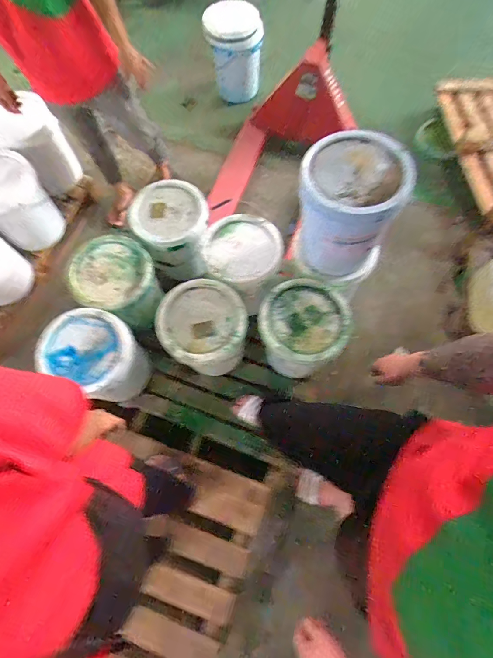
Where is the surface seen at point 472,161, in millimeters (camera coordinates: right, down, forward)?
(1177, -870, 1798)

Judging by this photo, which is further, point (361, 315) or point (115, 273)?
point (361, 315)

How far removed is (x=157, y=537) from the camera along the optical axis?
1.284m

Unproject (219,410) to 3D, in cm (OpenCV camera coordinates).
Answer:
(-11.8, 35.2, 149.3)

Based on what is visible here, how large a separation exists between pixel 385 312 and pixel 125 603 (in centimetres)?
170.0

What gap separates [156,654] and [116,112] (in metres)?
2.020

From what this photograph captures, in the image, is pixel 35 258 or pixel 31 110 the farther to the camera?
pixel 35 258

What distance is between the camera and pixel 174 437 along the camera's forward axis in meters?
1.473

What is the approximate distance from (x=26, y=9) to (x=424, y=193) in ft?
5.955

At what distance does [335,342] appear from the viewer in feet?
3.838

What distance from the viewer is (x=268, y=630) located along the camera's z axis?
4.270 ft

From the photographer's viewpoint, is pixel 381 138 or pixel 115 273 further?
pixel 115 273

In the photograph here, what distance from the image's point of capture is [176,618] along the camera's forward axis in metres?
1.237

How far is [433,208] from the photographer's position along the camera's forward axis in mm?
1737

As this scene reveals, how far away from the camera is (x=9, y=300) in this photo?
167.0 cm

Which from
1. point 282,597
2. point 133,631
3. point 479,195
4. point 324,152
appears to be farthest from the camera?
point 479,195

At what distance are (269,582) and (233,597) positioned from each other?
5.73 inches

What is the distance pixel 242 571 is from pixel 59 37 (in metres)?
2.023

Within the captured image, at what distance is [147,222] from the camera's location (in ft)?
4.514

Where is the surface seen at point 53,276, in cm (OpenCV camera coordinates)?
(-101.4, -27.5, 181.9)

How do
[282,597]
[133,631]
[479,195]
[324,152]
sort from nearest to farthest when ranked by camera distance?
[324,152] → [133,631] → [282,597] → [479,195]

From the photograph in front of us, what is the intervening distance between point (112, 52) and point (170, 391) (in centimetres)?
130.8

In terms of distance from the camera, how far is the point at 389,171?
987 mm
